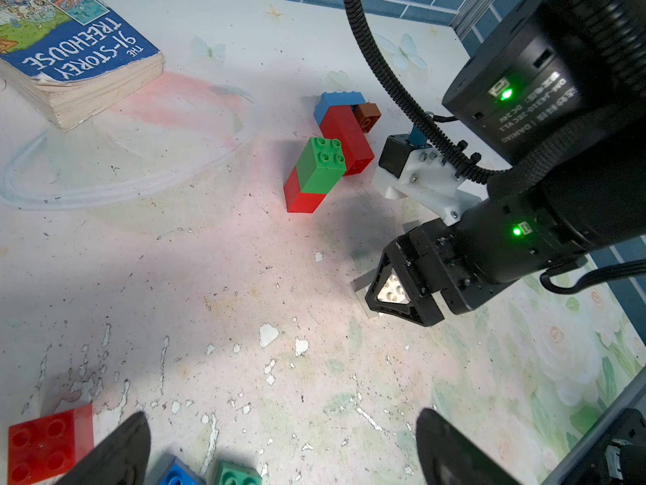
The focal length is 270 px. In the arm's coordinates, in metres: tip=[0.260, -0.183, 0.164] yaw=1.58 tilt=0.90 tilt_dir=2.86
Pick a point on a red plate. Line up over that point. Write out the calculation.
Red plate: at (46, 441)
Going straight down, the gripper lands at: (220, 392)
Error right in the picture: about -0.104 m
Error up in the picture: about -0.021 m
Picture right, in the arm's axes = (cos(yaw), sin(yaw)) = (cos(1.58), sin(1.58)) = (-0.009, 1.000)
Picture up, in the arm's axes = (-sin(yaw), cos(yaw)) = (-1.000, -0.009)
Move = error right * picture right + error up * picture up = -0.104 * (-0.009, 1.000) + (-0.021) * (-1.000, -0.009) = (0.022, -0.104) m
Goal = tip + move = (0.260, -0.183) + (0.022, -0.104) = (0.282, -0.287) m
Distance to move = sqrt(0.022^2 + (-0.104)^2) = 0.106 m
Lined up before moving (within 0.02 m)? 0.106 >= 0.02, so no
